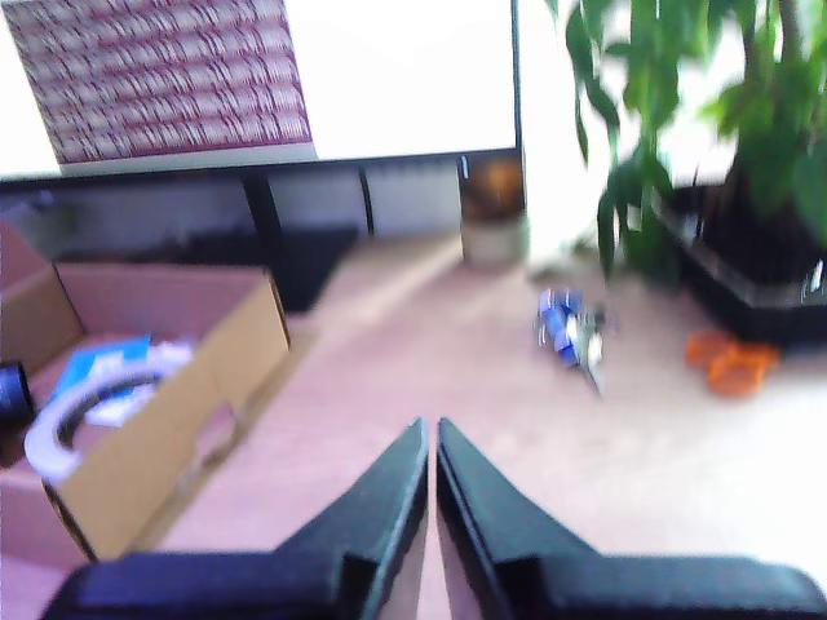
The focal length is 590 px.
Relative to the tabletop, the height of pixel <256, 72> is 0.19 m.
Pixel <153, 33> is 0.22 m above the tabletop.
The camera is 0.25 m above the tabletop.
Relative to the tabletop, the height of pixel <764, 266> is 0.04 m.
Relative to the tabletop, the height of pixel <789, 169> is 0.11 m.
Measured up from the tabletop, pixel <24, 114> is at 0.17 m.
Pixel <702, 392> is 0.00 m above the tabletop.
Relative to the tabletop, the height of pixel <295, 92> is 0.17 m.
